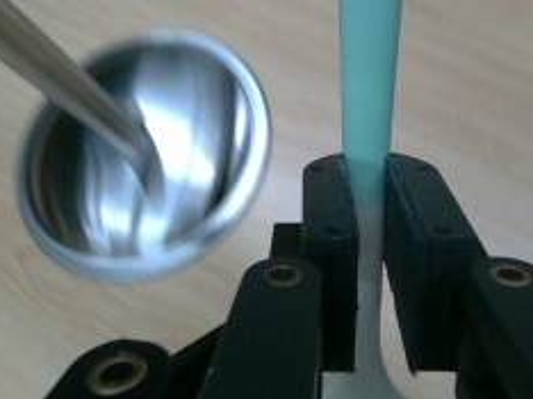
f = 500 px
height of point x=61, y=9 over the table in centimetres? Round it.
0
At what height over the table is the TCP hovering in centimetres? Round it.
13
